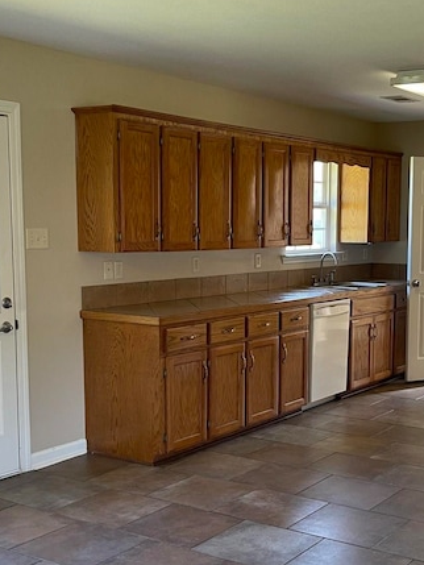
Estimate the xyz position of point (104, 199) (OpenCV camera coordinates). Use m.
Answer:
(-0.64, -0.50, 5.00)

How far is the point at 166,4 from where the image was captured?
384 cm

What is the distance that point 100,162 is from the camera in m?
5.01

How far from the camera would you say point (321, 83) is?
594 cm

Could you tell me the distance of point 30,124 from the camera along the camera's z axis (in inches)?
190

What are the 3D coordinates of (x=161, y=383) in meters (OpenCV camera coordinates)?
(-0.30, 0.61, 4.86)

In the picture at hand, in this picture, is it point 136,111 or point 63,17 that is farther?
point 136,111

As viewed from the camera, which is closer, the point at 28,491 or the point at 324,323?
the point at 28,491

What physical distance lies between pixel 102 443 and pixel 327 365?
2.09m

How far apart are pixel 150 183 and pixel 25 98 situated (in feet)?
2.96

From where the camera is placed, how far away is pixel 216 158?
18.8 ft

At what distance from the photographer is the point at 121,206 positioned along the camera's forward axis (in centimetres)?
502

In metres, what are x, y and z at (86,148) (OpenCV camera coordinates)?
(-0.76, -0.81, 5.06)

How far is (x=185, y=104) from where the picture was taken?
5.93 m

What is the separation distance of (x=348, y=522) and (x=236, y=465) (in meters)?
1.13

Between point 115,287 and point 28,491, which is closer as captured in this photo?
point 28,491

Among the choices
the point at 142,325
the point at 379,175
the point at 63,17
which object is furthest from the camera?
the point at 379,175

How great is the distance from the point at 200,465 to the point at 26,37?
2.65 m

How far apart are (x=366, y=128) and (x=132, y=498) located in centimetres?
501

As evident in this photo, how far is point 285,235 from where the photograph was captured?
6.51m

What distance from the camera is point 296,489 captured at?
175 inches

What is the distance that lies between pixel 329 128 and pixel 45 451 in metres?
4.14

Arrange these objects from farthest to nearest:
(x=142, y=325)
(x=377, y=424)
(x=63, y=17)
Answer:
(x=377, y=424) → (x=142, y=325) → (x=63, y=17)
